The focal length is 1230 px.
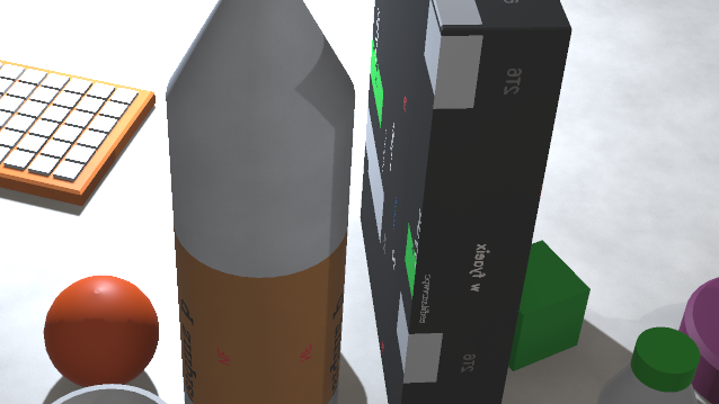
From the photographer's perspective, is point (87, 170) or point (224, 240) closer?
point (224, 240)

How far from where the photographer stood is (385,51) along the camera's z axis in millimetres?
702

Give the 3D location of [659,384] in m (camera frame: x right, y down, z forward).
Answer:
(0.140, 0.085, 0.579)

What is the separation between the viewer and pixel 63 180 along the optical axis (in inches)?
33.64

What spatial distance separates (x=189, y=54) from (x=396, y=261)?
190 mm

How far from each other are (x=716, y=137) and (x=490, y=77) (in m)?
0.467

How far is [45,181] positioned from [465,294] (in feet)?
1.177

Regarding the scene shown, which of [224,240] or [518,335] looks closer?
[224,240]

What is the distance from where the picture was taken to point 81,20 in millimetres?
1037

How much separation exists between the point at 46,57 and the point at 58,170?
0.558 ft

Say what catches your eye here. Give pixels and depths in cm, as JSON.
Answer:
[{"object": "ball", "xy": [101, 331], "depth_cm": 68.8}, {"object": "box", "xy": [455, 160], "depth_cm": 56.9}, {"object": "bottle", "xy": [260, 215], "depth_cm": 56.3}]

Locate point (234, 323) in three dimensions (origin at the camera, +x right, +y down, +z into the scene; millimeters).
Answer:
(-62, 60, 610)

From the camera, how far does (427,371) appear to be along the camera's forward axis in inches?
26.10

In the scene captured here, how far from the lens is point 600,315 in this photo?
2.624 feet

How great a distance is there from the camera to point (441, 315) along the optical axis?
0.635m

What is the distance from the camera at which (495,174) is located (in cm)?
57.7

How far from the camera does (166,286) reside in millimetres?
800
